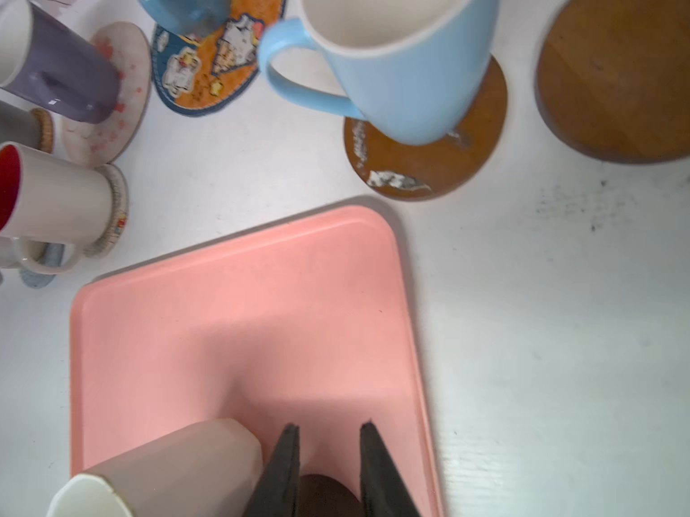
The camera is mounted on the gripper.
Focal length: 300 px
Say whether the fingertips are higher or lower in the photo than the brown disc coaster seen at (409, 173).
lower
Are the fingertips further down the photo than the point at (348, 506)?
no
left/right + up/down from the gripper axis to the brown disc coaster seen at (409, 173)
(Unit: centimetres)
5.4 right, 4.8 up
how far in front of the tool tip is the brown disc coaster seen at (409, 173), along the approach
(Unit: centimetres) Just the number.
15.1
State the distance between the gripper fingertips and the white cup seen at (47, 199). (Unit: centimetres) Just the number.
34.4
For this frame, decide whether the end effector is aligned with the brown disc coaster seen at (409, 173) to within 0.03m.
no
